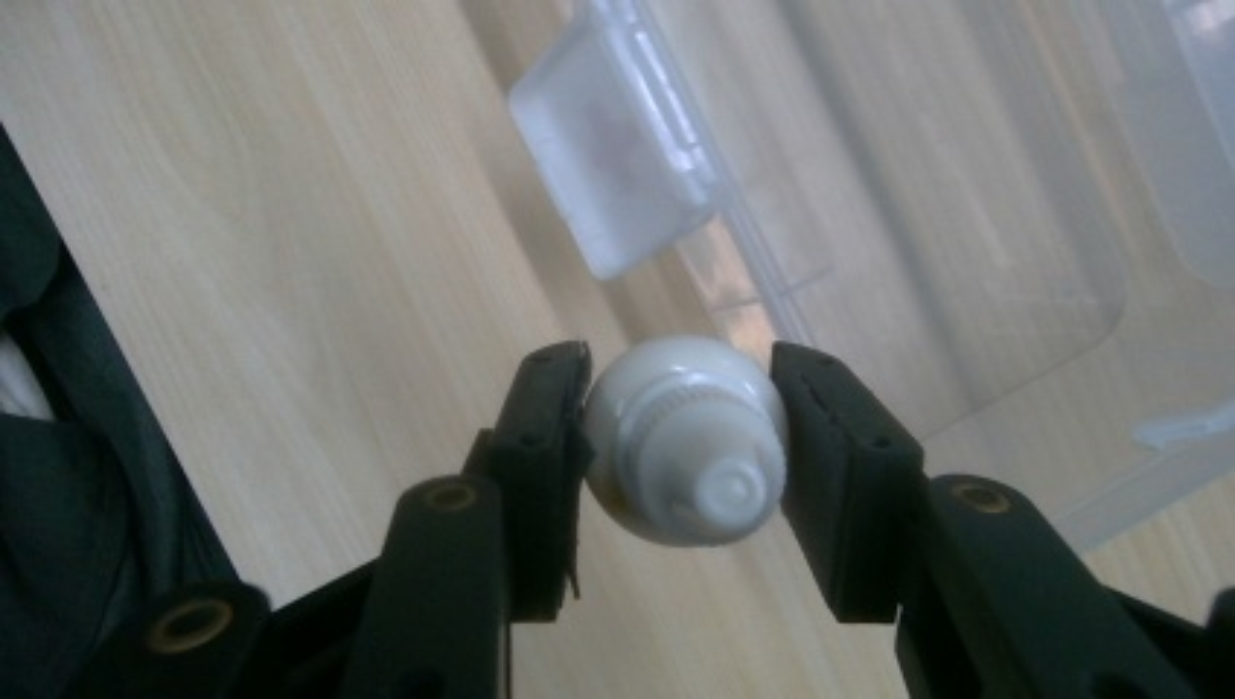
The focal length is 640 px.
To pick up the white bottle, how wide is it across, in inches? Roughly 1.0 inches.
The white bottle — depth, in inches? I'd say 3.2 inches.
